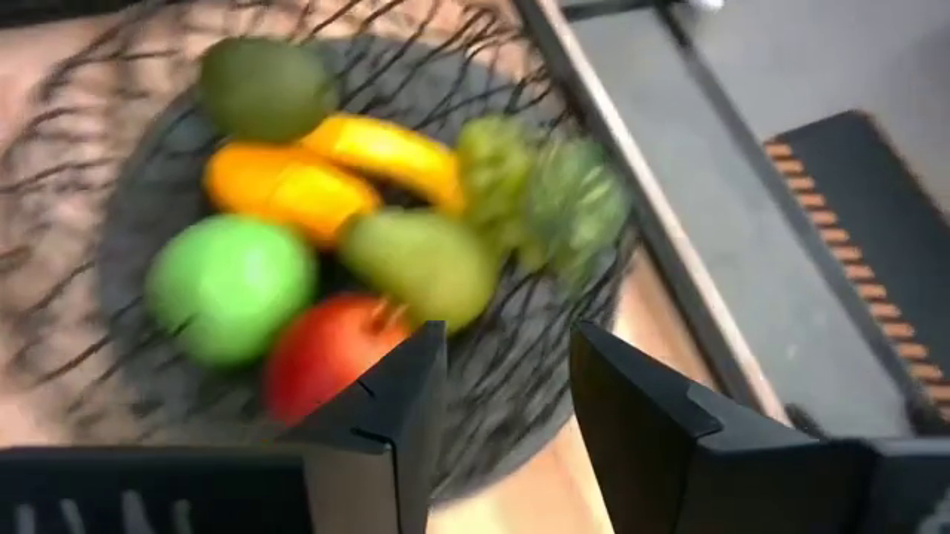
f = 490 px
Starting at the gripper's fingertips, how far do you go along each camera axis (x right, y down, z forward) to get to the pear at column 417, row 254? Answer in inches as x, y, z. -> (-1.5, -0.9, 5.6)
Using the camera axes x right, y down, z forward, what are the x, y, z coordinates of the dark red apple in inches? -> (-2.4, 1.3, 9.3)
